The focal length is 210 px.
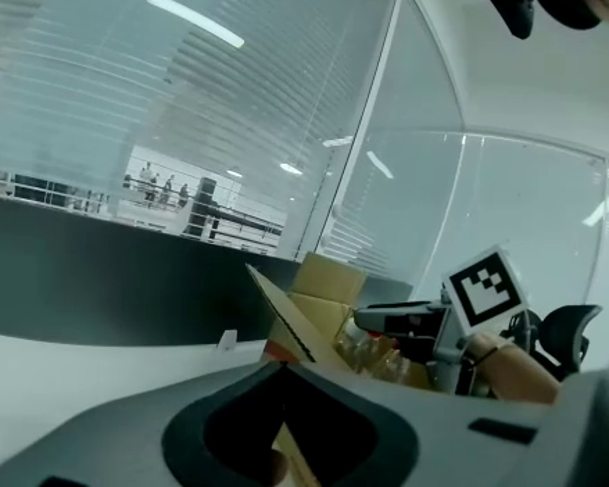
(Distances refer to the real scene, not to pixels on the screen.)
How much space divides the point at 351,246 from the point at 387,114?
1.655 ft

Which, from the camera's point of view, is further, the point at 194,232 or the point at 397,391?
the point at 194,232

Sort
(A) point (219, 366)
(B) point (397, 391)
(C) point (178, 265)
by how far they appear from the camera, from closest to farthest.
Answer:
(B) point (397, 391), (C) point (178, 265), (A) point (219, 366)

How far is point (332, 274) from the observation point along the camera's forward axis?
42.6 centimetres

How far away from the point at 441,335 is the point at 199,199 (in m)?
0.455

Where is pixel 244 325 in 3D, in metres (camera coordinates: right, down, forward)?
(-0.147, 0.205, 0.484)

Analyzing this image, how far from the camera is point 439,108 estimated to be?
1001 millimetres

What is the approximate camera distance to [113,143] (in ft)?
0.859

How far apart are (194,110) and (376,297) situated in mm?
978

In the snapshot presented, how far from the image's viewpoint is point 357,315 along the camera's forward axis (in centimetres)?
26.1

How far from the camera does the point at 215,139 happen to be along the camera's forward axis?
1.261ft

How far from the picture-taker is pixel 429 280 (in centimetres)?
146.5

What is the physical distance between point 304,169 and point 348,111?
247mm

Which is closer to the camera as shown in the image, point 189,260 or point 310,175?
point 189,260

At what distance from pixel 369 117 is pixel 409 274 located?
3.326 feet

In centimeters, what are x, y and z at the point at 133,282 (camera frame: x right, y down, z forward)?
(-29.3, 6.5, 28.8)

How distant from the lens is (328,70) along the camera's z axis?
0.492 meters

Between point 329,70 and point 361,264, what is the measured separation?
0.674 m

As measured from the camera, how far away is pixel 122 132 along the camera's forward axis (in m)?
0.268

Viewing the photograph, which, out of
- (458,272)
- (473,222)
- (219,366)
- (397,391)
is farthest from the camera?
(473,222)

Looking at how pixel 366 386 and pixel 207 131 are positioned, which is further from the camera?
pixel 207 131

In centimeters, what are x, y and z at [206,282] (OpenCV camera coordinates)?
(-19.7, 7.7, 38.5)

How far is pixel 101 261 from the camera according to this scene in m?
0.244
